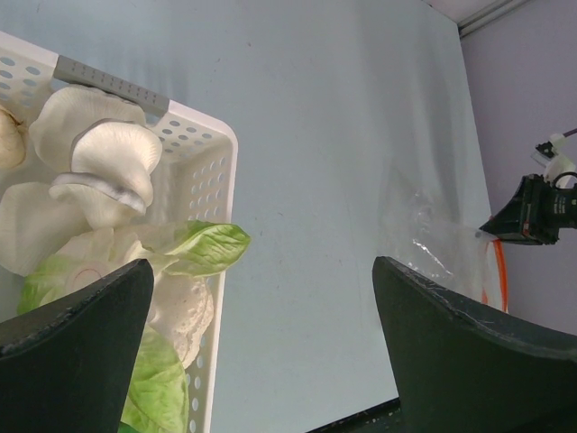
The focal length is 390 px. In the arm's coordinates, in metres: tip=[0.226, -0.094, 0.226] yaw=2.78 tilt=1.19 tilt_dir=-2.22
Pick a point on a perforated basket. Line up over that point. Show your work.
Perforated basket: at (223, 162)
Where the gripper would land: (110, 289)
Offset right in the picture ≈ 0.068 m
Offset up in the picture ≈ 0.107 m
Picture right, in the arm's axes = (cos(yaw), sin(yaw)) = (cos(2.78), sin(2.78)) = (-0.935, 0.354)
Picture up, in the arm's axes = (-sin(yaw), cos(yaw)) = (-0.354, -0.935)
Move = offset right × picture right + offset up × picture up = 0.068 × (-0.935, 0.354) + 0.107 × (-0.354, -0.935) = (-0.101, -0.076) m
New position = tip + move = (0.226, -0.094) + (-0.101, -0.076) = (0.125, -0.170) m
Length of the move = √((-0.101)² + (-0.076)²) = 0.126 m
Lined up already (within 0.02 m)? 0.126 ≥ 0.02, so no
